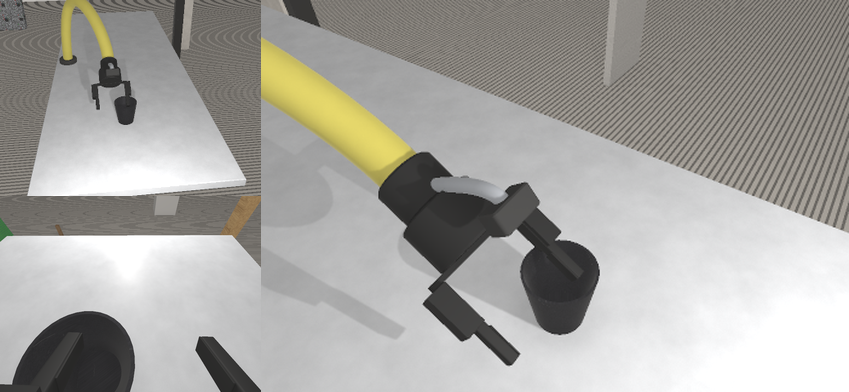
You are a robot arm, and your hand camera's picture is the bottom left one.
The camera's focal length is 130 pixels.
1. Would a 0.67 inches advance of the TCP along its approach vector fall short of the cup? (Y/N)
Y
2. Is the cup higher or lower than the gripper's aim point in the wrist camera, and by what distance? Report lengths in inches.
2 inches down
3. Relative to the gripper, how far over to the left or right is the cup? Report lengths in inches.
2 inches left
